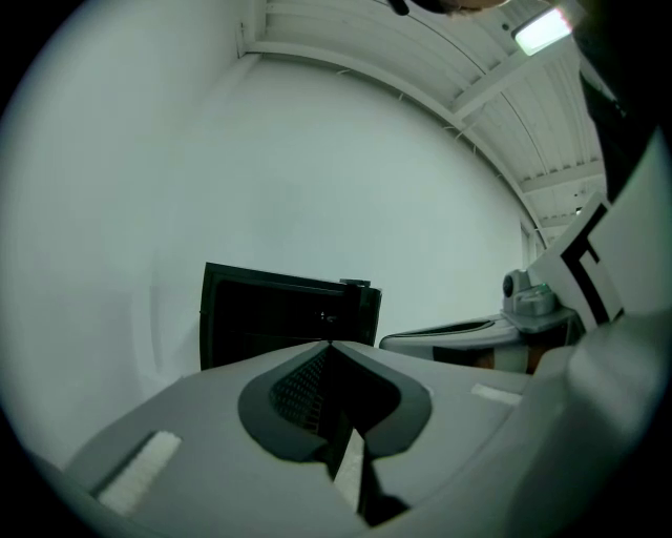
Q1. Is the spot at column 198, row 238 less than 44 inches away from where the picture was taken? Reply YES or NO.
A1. YES

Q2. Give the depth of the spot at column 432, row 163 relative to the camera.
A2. 1061 millimetres

